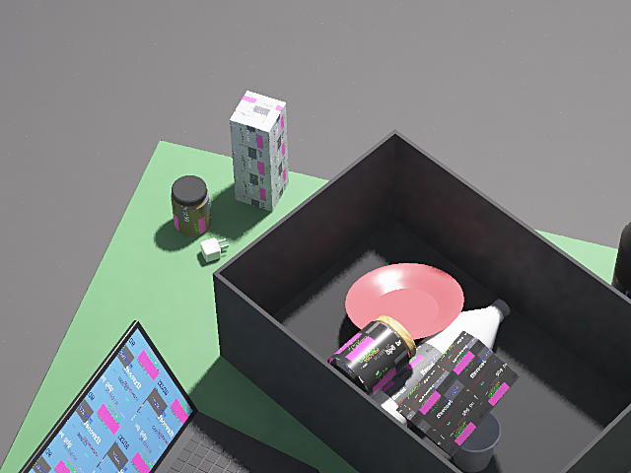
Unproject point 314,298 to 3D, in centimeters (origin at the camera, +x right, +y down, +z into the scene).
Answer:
(-0.2, 10.1, 297.9)

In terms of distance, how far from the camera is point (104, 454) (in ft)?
8.815

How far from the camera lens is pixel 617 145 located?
13.030ft

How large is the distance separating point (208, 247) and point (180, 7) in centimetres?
135.3

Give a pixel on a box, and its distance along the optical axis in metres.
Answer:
[259,150], 2.976 metres

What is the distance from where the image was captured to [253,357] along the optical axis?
281.8 centimetres

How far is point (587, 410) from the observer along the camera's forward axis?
284.2cm

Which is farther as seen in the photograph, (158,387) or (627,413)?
(158,387)

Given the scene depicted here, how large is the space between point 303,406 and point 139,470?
266 mm

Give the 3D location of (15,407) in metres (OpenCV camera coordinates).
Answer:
(-0.588, 0.335, 3.577)

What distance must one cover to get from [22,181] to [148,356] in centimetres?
127.6

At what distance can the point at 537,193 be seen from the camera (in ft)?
12.767

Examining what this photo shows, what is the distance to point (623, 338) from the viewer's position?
2770mm

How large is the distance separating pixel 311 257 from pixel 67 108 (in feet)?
4.195

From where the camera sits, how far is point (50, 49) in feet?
13.663

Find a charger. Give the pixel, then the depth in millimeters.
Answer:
(212, 248), 3013 millimeters

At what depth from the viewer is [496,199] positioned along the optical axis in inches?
152.87

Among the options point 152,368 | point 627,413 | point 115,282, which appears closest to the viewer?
point 627,413

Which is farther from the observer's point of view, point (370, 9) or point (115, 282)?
point (370, 9)
